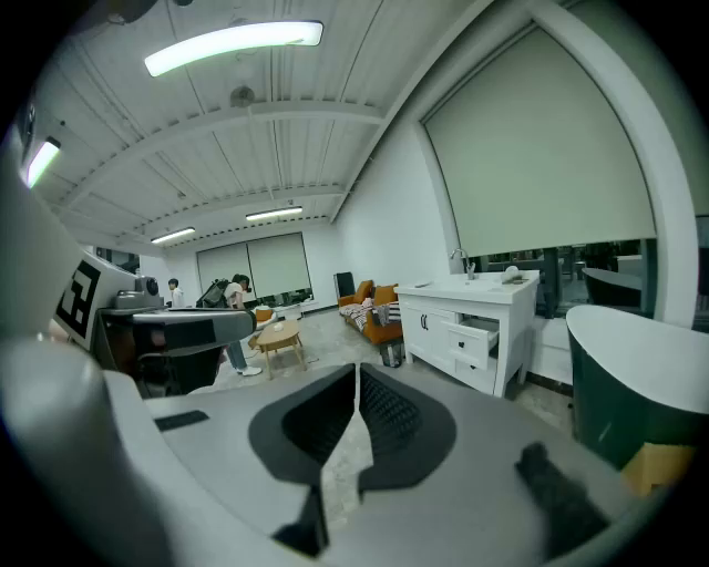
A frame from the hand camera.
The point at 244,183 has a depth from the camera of 2.38 metres.
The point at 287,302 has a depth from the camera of 5.00 metres.
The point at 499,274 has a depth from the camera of 1.04 metres.
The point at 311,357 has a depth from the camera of 2.14 metres.
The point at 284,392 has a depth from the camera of 0.07 metres.
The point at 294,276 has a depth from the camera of 5.04 metres.
